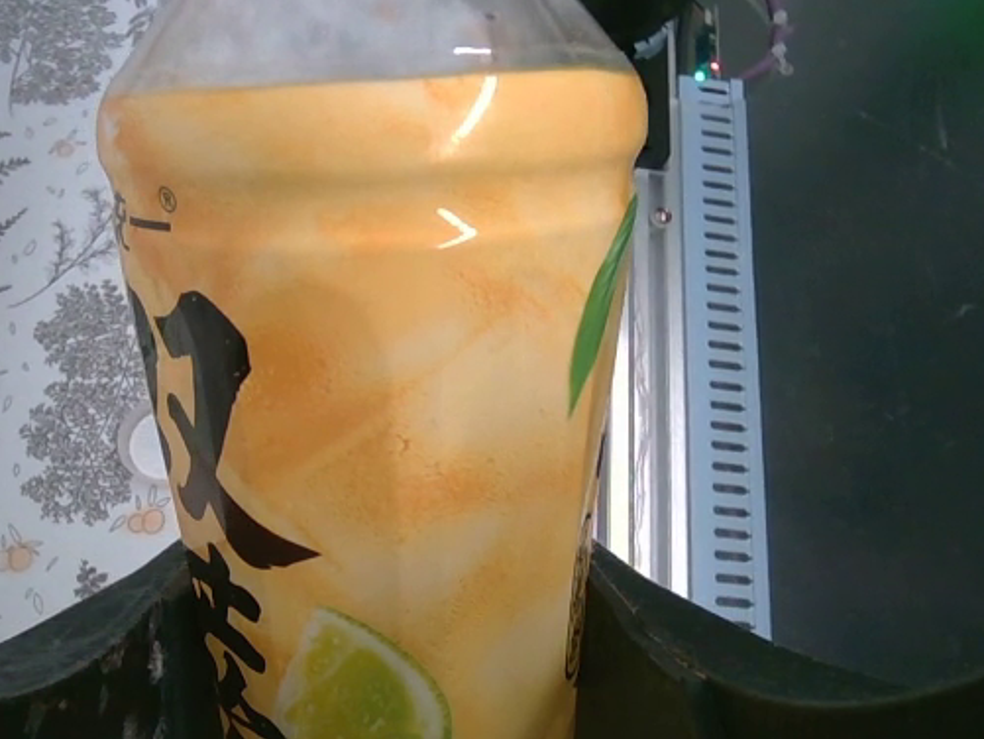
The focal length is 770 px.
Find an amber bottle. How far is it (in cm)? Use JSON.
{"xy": [380, 354], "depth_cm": 6.9}
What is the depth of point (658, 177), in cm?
43.0
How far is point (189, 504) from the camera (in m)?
0.089
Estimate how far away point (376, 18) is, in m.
0.066
